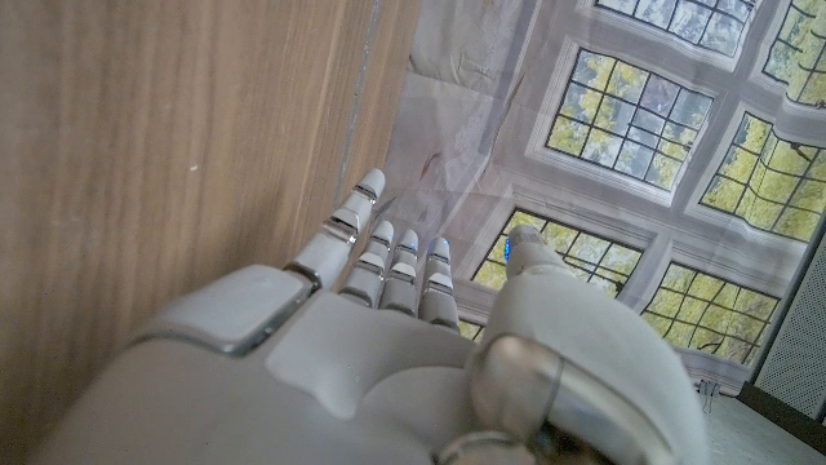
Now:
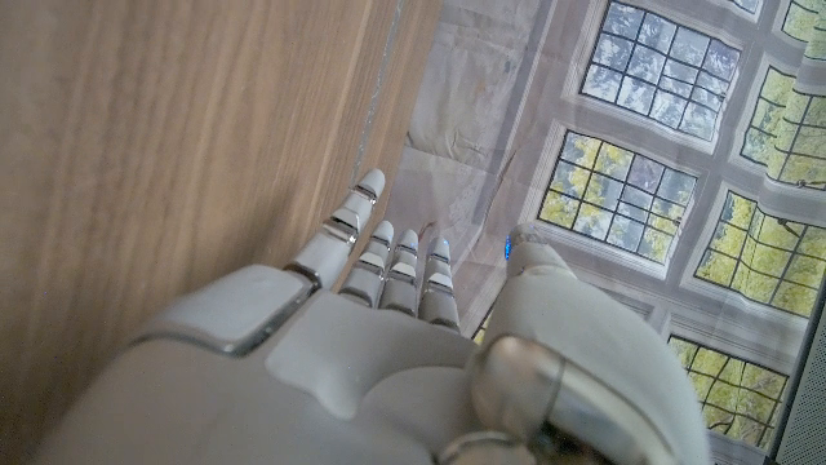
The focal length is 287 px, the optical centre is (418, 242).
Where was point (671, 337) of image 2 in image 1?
[671, 264]
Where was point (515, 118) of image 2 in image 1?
[525, 35]
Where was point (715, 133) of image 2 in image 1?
[739, 48]
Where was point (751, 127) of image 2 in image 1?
[778, 40]
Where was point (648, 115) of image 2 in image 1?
[667, 29]
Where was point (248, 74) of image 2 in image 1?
out of view
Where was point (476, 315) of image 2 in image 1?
[482, 247]
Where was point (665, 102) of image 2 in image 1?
[687, 13]
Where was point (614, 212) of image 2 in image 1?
[624, 137]
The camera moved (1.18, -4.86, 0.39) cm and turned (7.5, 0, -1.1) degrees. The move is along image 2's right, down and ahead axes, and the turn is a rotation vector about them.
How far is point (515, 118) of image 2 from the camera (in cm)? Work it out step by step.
Same point in image 1: (525, 35)
Lens distortion: small, but non-square pixels can throw off triangulation
Estimated depth ≈ 55.3 cm
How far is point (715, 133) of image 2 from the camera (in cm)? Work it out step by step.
Same point in image 1: (739, 48)
Lens distortion: small, but non-square pixels can throw off triangulation
Estimated depth ≈ 54.8 cm
